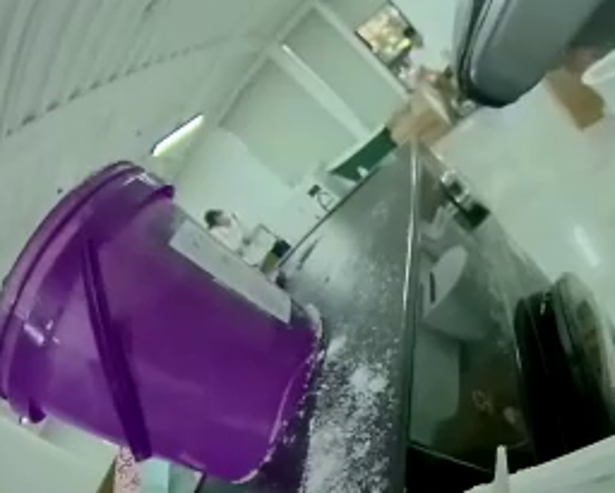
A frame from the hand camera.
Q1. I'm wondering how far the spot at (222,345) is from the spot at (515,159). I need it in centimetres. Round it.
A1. approximately 299 centimetres

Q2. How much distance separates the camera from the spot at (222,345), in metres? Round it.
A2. approximately 0.21 metres

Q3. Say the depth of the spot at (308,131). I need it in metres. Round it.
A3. approximately 5.72 metres

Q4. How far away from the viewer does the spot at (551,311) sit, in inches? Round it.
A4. approximately 10 inches

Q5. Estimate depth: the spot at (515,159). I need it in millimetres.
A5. approximately 2595 millimetres

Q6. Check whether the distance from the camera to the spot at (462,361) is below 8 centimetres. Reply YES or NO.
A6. NO

